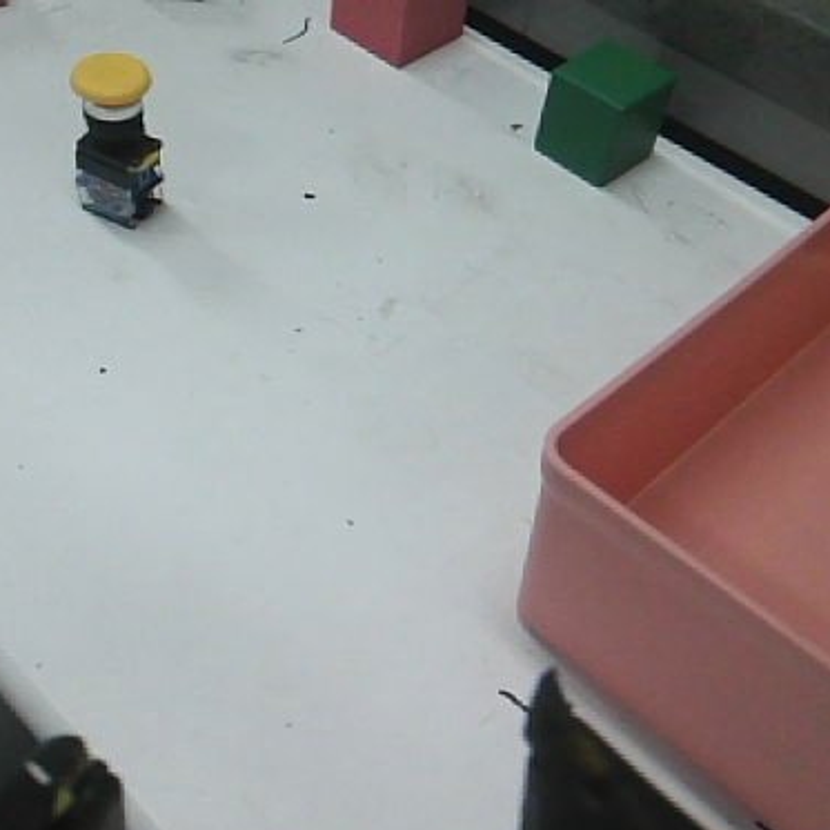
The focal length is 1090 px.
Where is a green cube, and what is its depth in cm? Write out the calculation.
Position in the image: (608, 94)
Edges: (548, 89), (655, 135)
Apparent size = √((655 - 548)² + (135 - 89)²) = 116 px
Real size ≈ 6.4 cm
Distance from the camera = focal length × real size / apparent size = 1090 × 6.4 / 116 = 60.1 cm
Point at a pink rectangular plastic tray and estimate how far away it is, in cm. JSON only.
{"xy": [773, 550], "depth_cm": 45.5}
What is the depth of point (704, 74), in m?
0.59
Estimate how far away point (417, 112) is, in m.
0.64
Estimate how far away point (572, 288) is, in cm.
55.5
